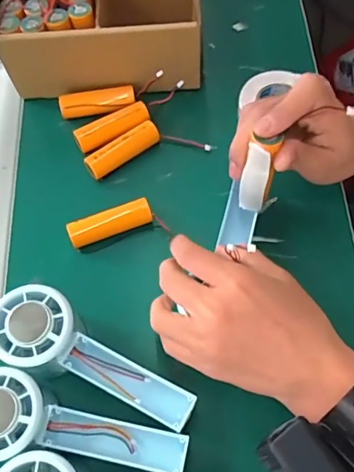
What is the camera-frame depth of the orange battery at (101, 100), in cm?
44.1
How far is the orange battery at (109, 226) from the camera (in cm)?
39.5
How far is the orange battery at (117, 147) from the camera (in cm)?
42.2
